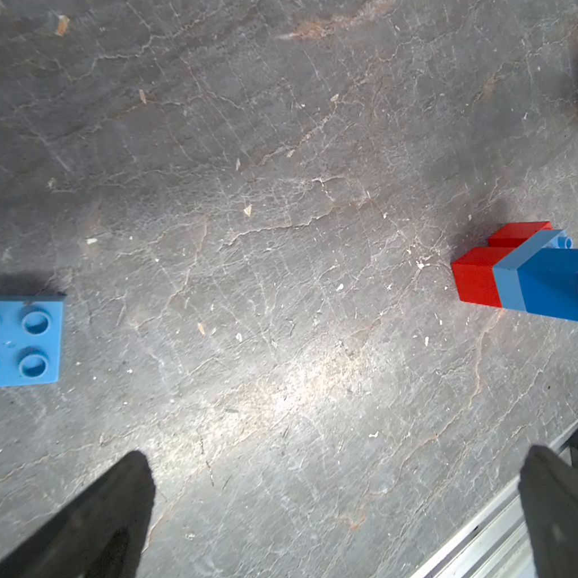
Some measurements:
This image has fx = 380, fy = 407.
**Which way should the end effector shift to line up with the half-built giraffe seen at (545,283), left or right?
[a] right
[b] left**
a

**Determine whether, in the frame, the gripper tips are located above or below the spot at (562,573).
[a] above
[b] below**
a

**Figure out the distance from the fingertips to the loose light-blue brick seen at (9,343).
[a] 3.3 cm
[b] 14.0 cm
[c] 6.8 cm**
b

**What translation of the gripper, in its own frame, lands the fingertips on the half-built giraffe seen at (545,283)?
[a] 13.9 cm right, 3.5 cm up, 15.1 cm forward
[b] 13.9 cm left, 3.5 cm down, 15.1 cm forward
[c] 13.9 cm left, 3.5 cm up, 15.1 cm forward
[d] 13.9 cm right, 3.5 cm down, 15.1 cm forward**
d

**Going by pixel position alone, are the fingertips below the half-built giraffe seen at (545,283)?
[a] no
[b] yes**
b

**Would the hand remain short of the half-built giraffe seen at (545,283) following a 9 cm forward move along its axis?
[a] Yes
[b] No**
a

